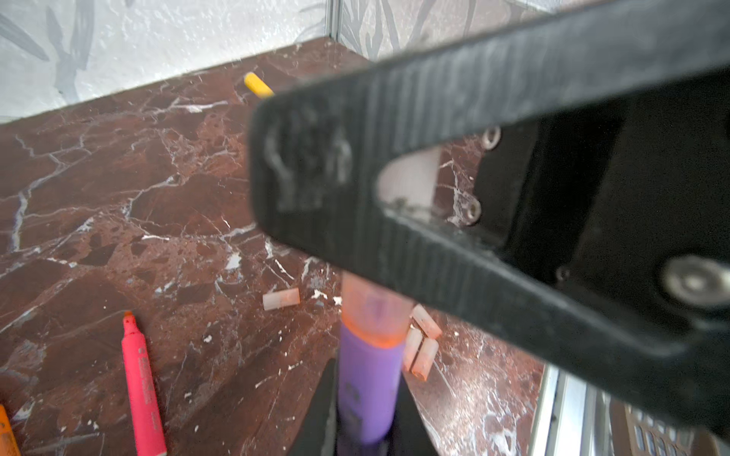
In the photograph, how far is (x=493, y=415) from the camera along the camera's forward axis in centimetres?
24.5

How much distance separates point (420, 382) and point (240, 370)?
0.170 meters

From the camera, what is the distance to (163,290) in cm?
25.7

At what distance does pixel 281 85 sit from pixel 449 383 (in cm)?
54.7

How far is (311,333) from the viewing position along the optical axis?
0.850ft

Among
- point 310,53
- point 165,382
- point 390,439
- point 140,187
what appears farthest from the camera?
point 310,53

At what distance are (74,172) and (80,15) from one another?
0.238 m

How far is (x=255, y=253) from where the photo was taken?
298 mm

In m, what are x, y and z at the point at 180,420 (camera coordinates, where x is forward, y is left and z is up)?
(0.205, 0.147, -0.145)

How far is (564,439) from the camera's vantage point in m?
0.244

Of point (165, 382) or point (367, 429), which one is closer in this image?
point (367, 429)

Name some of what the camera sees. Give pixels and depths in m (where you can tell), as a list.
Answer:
- cap [373,312]
- purple pen [367,355]: 0.053 m
- red-pink pen [142,387]: 0.202 m
- tabletop [118,178]: 0.323 m

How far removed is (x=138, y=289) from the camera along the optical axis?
0.253 metres

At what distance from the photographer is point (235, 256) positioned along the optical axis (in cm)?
29.2

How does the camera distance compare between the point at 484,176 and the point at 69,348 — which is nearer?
the point at 484,176

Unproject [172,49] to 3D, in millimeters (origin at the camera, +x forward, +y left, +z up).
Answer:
(476, 357, 310)

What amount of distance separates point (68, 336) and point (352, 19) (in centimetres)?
82.3

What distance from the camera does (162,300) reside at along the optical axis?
0.252 m
